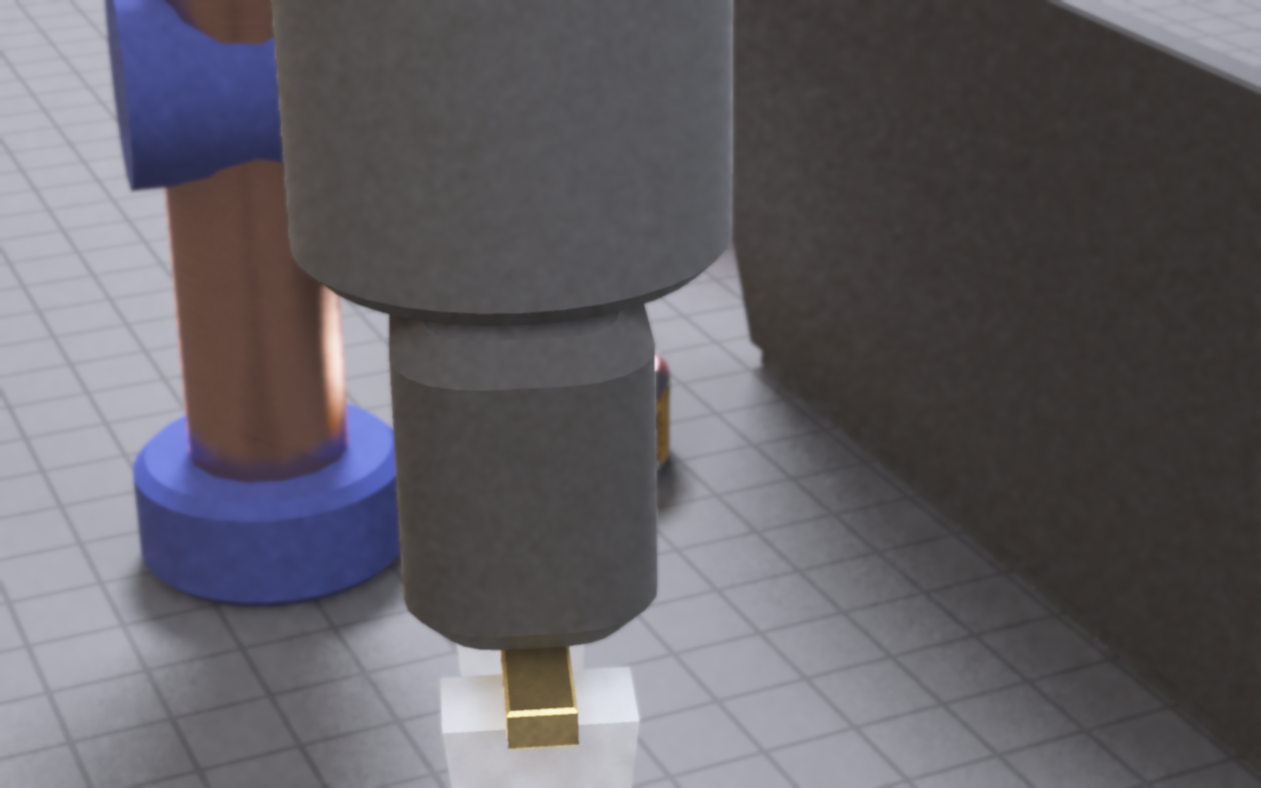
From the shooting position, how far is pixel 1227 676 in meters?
0.617

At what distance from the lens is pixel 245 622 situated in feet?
2.280

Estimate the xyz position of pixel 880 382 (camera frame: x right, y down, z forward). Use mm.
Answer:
(81, -4, 761)

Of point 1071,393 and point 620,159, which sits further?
point 1071,393

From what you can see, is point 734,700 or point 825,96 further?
point 825,96

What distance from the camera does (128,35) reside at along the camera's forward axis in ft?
2.082

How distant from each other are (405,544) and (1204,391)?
0.302 metres

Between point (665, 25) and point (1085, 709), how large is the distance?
1.267 ft

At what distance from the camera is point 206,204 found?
66.5cm

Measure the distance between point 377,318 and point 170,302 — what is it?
8.4 cm

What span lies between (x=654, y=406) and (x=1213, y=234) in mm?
262

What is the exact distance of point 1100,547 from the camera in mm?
658

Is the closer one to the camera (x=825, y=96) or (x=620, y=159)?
(x=620, y=159)

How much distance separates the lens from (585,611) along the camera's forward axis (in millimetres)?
326

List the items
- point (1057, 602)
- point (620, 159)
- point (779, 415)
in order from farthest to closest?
point (779, 415) → point (1057, 602) → point (620, 159)

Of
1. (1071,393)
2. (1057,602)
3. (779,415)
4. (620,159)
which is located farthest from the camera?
(779,415)

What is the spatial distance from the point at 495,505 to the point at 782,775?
320mm

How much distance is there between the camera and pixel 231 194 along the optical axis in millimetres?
662

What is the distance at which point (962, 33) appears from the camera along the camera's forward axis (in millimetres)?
626

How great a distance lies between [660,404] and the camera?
76.7 cm

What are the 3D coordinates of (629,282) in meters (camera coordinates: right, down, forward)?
(0.000, -0.015, 0.319)

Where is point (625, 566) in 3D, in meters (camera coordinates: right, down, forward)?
(-0.001, 0.024, 0.326)

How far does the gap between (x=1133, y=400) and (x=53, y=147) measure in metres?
0.633
